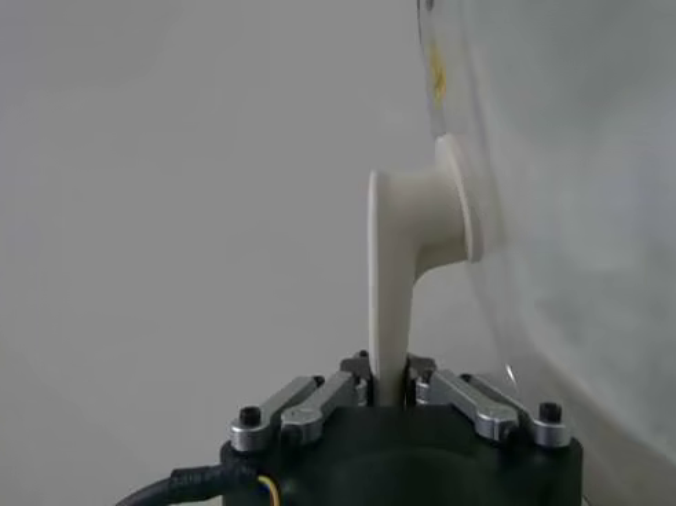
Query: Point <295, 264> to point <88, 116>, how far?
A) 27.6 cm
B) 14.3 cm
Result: A
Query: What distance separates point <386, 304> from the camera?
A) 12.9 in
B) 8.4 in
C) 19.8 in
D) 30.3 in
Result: B
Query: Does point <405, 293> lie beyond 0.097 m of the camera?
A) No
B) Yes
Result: B
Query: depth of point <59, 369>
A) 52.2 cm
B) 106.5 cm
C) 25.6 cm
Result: A
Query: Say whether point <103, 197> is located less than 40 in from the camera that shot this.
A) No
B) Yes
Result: B
